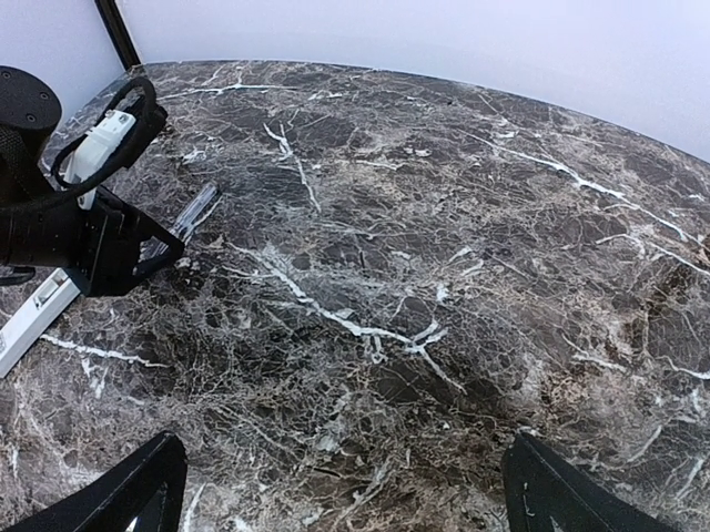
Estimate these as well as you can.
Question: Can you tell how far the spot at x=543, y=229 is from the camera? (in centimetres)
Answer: approximately 30.6 cm

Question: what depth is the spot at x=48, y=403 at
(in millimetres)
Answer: approximately 252 mm

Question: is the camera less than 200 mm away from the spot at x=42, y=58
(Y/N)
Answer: N

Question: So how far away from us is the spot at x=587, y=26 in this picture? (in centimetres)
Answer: approximately 33.5 cm

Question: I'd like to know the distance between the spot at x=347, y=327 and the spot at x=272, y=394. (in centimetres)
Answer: approximately 7.2 cm

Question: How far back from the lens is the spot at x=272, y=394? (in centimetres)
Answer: approximately 25.0 cm

